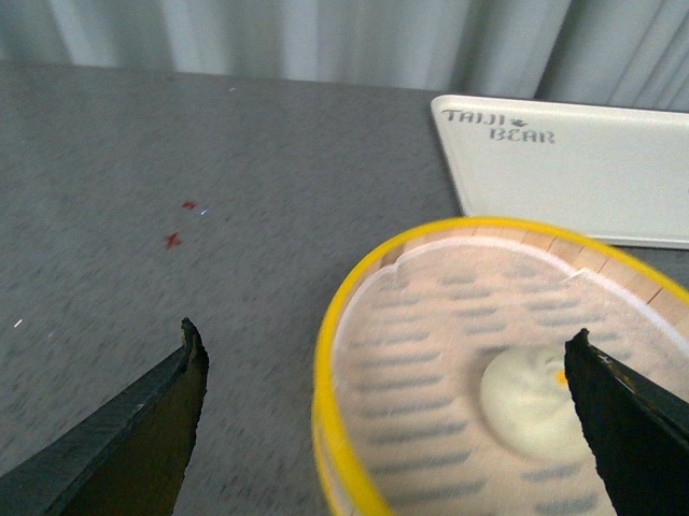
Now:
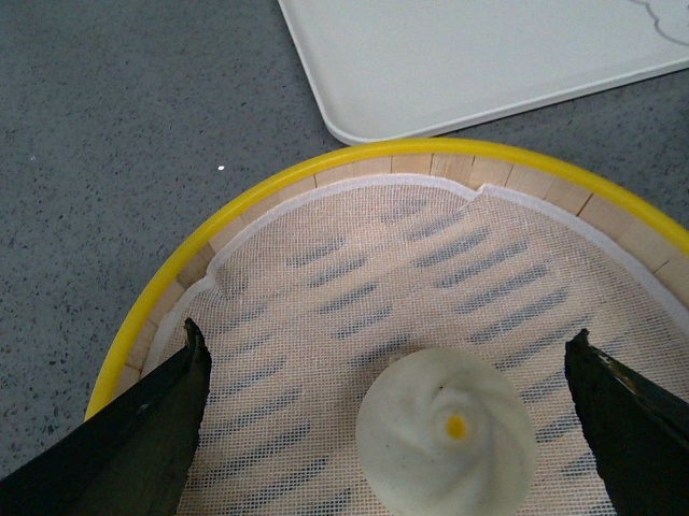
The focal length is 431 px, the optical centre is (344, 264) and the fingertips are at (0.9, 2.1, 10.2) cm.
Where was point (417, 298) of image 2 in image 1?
[523, 326]
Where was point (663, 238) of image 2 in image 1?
out of view
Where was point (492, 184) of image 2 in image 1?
[589, 269]
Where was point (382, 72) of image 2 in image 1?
[506, 191]
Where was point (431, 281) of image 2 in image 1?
[534, 319]
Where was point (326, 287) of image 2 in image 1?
[461, 302]
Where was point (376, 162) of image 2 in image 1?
[515, 232]
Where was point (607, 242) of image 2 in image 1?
[666, 326]
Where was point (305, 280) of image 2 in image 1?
[447, 293]
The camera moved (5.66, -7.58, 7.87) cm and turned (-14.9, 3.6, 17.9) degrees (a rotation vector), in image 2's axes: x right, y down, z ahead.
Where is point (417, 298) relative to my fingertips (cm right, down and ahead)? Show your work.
In image 1: (523, 326)
Lens distortion: small
Without the rotation = (523, 326) rotated by (14.9, -3.6, -17.9) degrees = (487, 162)
Parallax in y = 162 - 298 = -136 px
Pixels from centre = 162 - 264 = -102 px
Depth = (focal length * move down - pixels from centre * move ahead) / parallax = (431 * (-7.58) - (-102) * 7.87) / (-136) = (-3266.98 - (-802.74)) / (-136) = -2464.24 / (-136) = 18.1 cm
Right of the camera = (x - centre x) * depth / focal length = (417 - 344) * 18.1 / 431 = 3.1 cm
Down from the camera = (y - centre y) * depth / focal length = (298 - 264) * 18.1 / 431 = 1.4 cm
Offset = (right, down, depth) - fingertips = (3.1, 1.4, 18.1) - (0.9, 2.1, 10.2) = (2.2, -0.7, 7.9) cm
If I closed now, would that point be between the fingertips? no
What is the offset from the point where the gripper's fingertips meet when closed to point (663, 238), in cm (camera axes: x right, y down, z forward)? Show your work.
In image 1: out of view, so can't triangulate
Depth by eye: about 15.1 cm
Right of the camera = (x - centre x) * depth / focal length = (663 - 344) * 15.1 / 431 = 11.2 cm
Down from the camera = (y - centre y) * depth / focal length = (238 - 264) * 15.1 / 431 = -0.9 cm
Offset = (right, down, depth) - fingertips = (11.2, -0.9, 15.1) - (0.9, 2.1, 10.2) = (10.3, -3.0, 4.9) cm
If I closed now, would that point be between the fingertips? no
